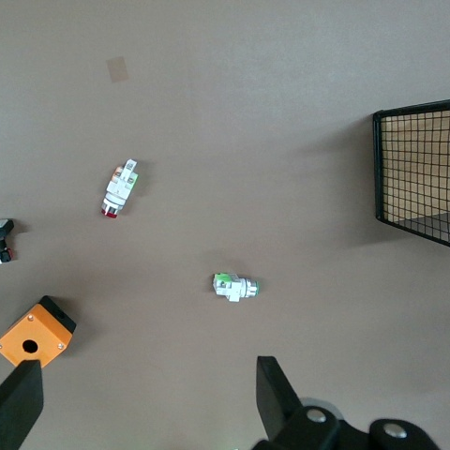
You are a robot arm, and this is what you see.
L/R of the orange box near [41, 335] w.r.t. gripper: left
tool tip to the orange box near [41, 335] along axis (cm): 33
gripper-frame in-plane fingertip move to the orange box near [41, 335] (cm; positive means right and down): (-17, 11)
